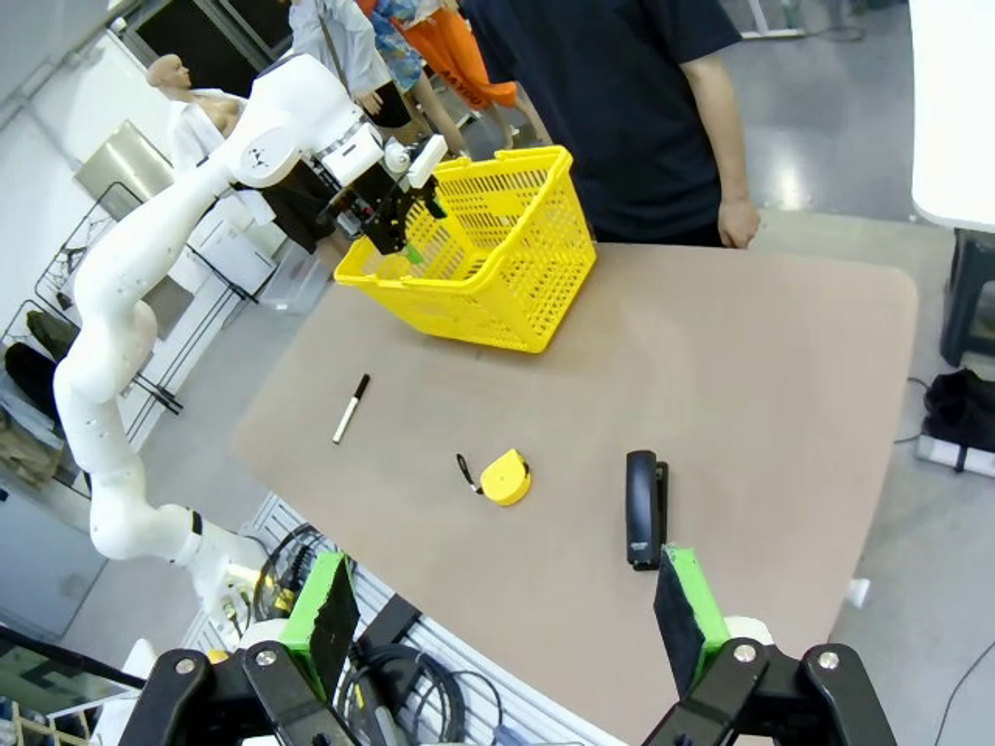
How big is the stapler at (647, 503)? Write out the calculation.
True size ≈ 11.8 cm
Edges: (647, 451), (647, 569)
Apparent size = 569 − 451 = 118 px
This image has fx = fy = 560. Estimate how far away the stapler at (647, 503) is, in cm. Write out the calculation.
Depth = focal length × true size / apparent size = 560 × 11.8 / 118 = 56.0 cm
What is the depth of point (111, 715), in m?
0.841
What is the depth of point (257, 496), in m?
2.625
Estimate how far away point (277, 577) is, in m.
1.027
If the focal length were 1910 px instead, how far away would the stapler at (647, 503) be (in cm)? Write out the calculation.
Depth = focal length × true size / apparent size = 1910 × 11.8 / 118 = 191.0 cm
